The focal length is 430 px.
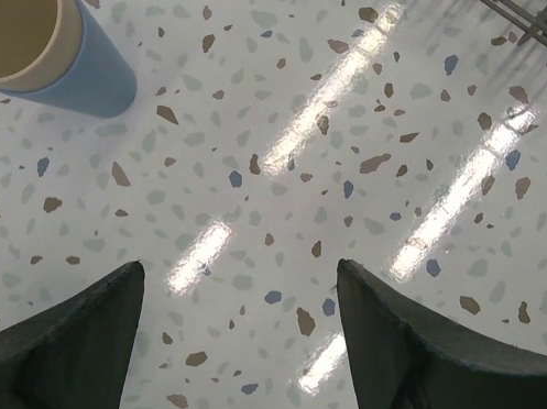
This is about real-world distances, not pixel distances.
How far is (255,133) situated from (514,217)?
24.6cm

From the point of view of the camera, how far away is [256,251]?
398 mm

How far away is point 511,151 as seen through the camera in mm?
388

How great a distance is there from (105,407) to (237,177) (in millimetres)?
302

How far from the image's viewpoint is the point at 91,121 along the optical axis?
0.410 meters

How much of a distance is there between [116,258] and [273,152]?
0.592 ft

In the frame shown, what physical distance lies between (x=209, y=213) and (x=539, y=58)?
33.4 cm

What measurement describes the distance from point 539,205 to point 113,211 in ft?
1.284

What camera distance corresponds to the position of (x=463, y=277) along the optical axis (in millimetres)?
388

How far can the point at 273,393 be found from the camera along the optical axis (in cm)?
39.5

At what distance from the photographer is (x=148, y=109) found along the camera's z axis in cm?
40.7

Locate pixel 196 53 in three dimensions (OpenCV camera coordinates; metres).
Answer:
(-0.074, -0.145, 0.406)

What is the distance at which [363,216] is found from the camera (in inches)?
15.51

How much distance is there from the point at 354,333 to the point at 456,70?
13.48 inches

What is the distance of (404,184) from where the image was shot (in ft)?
1.289

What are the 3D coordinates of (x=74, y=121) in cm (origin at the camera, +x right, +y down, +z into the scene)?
(-19.4, -8.1, 41.1)

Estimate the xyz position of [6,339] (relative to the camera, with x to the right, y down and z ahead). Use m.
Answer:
(-0.053, 0.027, 0.084)

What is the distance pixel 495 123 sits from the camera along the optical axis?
39.0cm
